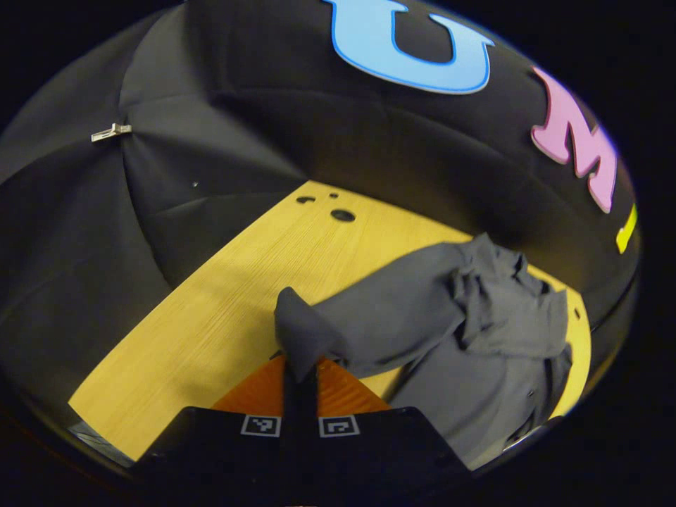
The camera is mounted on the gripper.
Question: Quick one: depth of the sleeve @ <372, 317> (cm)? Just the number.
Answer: 28.3

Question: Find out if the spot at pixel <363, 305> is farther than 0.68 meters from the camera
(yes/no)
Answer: no

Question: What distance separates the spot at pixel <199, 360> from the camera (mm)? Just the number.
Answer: 194

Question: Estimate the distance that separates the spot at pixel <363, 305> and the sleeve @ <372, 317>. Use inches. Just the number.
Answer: 0.9

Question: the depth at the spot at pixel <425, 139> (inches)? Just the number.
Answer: 14.2

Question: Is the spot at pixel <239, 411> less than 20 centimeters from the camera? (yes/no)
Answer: yes

